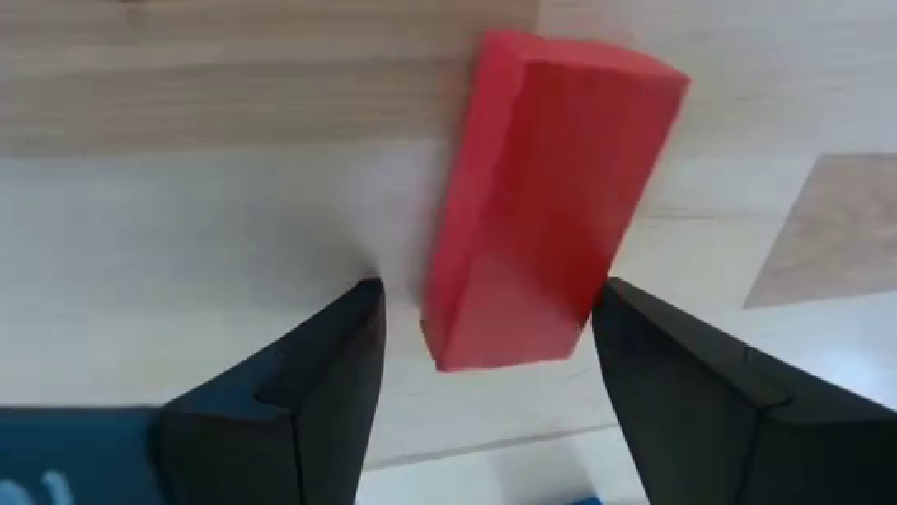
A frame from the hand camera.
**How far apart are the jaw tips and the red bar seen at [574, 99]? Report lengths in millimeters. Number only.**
49

